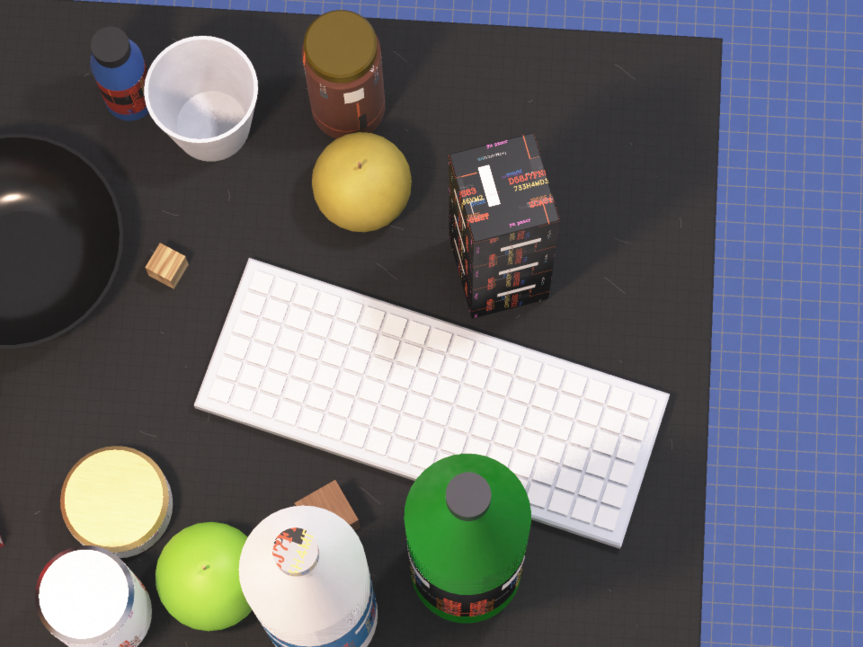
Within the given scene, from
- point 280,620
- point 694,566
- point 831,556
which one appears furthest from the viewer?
point 831,556

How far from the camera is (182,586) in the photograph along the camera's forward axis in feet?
5.666

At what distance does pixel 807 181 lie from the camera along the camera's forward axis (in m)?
2.872

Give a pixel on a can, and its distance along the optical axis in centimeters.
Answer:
(117, 500), 178.3 centimeters

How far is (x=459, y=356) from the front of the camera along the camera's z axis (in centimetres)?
182.9

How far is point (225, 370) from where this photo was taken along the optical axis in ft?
5.996

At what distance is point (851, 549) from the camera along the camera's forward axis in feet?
9.025

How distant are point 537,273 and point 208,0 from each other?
1283 millimetres

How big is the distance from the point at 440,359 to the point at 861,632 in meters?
1.085

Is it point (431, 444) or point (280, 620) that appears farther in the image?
point (431, 444)

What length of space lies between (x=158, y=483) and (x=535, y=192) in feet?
1.264

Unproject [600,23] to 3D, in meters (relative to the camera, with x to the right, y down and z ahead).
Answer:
(0.218, -0.385, 2.929)

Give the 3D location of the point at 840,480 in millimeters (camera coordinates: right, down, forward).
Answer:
(498, 191, 2773)

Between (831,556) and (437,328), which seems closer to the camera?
(437,328)

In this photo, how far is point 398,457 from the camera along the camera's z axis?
1808 mm

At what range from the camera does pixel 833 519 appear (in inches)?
108.67

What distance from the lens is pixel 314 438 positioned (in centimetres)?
181.5

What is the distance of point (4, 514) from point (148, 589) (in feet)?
0.431
